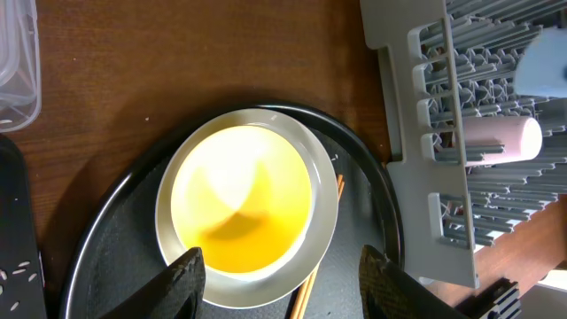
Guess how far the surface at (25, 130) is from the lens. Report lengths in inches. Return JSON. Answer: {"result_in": 8.2}
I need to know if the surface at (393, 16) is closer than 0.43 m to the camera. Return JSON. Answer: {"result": true}
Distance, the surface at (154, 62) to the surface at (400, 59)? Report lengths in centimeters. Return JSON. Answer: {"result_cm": 27.4}
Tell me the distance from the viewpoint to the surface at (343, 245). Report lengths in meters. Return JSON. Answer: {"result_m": 0.353}
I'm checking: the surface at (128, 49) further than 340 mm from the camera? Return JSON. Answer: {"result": false}
